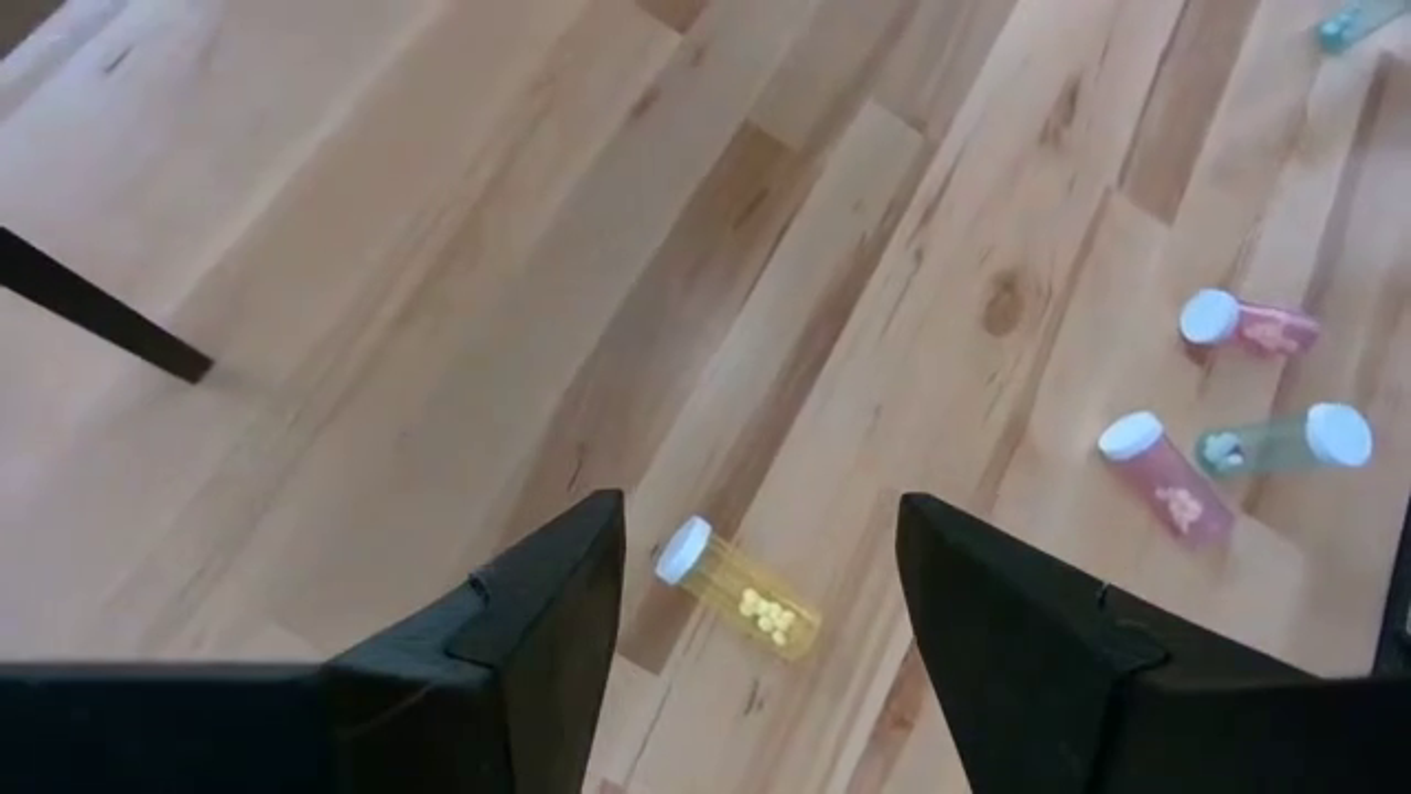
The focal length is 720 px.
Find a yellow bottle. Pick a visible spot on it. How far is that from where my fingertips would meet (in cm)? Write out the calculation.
Where the fingertips would meet: pixel (776, 527), depth ≈ 11.0 cm
Yellow bottle: pixel (702, 563), depth ≈ 28.5 cm
Ahead = object depth - fingertip depth = 28.5 - 11.0 = 17.5 cm
Right of the fingertips ≈ -1.3 cm
Down from the fingertips ≈ 4.5 cm
Distance = √(ahead² + right² + down²) = √(17.5² + (-1.3)² + 4.5²) = 18.1 cm
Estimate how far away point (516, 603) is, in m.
0.069
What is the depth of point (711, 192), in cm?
31.7
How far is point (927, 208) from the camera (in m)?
0.343
